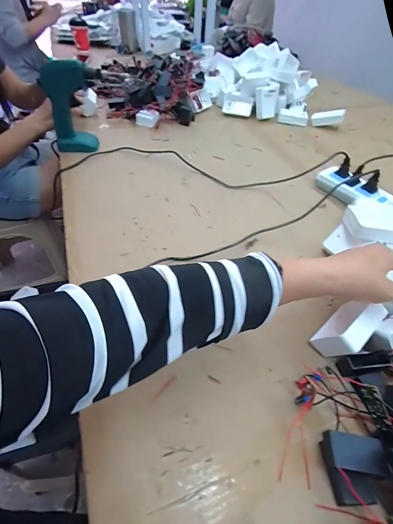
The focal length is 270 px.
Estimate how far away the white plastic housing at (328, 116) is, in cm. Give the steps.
Endpoints: (310, 121), (344, 116)
Real size ~ 10.7 cm
Apparent size = sqrt((344 - 310)**2 + (121 - 116)**2) = 34 px
Depth = focal length * real size / apparent size = 270 * 10.7 / 34 = 85.0 cm
